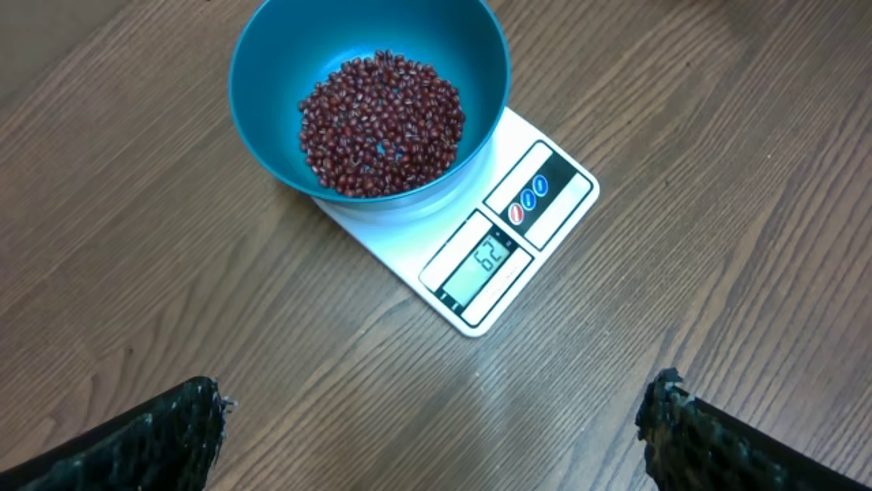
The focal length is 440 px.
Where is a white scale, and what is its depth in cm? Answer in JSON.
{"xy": [468, 243], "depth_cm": 31.6}
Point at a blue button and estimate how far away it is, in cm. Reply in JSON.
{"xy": [540, 183], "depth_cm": 32.7}
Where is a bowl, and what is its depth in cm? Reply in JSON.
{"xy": [304, 36], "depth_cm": 30.2}
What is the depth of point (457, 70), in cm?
31.9
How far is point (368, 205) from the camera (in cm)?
24.9
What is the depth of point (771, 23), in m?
0.377
